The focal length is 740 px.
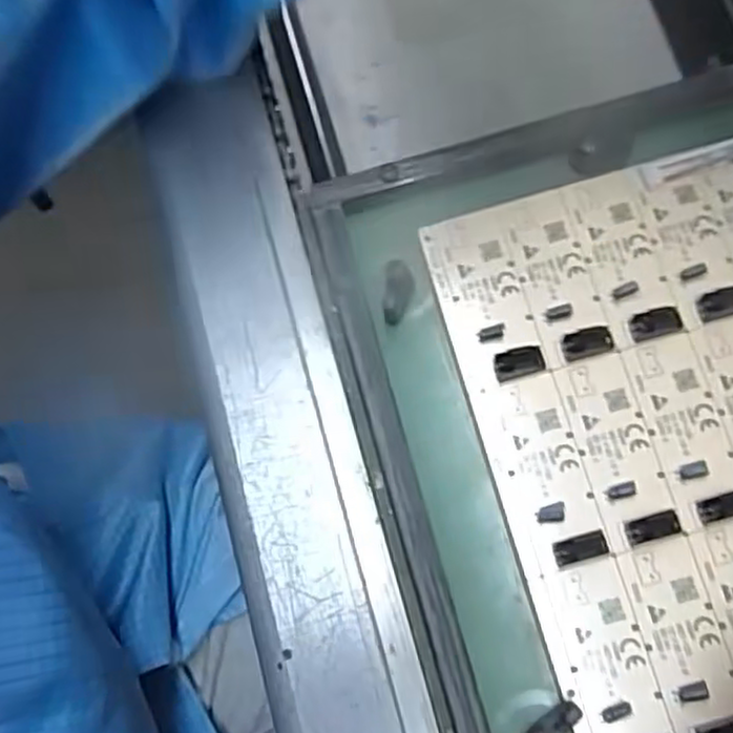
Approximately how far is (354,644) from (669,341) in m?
0.146

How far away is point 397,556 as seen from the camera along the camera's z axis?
0.790 feet

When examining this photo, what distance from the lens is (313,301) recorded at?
10.68 inches

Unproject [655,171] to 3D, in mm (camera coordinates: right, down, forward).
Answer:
(105, -70, 272)

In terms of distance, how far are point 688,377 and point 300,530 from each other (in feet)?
0.458

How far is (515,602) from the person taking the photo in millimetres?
230

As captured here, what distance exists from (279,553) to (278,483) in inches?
0.90

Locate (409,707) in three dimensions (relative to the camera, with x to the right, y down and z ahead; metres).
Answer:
(0.013, 0.105, 0.219)

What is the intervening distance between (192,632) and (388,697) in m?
0.246

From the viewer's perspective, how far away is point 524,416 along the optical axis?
0.816 feet

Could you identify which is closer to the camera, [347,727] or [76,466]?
[347,727]

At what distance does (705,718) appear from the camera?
21.1cm

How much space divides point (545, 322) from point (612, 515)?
70 millimetres

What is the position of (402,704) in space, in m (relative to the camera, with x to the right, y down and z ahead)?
(0.011, 0.104, 0.219)

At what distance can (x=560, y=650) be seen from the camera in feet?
0.735

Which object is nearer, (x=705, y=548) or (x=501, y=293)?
(x=705, y=548)

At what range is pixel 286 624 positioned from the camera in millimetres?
228

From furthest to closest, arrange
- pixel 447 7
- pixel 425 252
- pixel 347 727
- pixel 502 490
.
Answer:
1. pixel 447 7
2. pixel 425 252
3. pixel 502 490
4. pixel 347 727

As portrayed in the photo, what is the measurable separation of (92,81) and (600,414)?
0.195 m

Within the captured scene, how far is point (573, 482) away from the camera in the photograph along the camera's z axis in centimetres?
24.0

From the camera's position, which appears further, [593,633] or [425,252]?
[425,252]

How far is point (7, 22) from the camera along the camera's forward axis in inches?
8.25

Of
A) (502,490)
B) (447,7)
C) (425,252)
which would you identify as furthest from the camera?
(447,7)
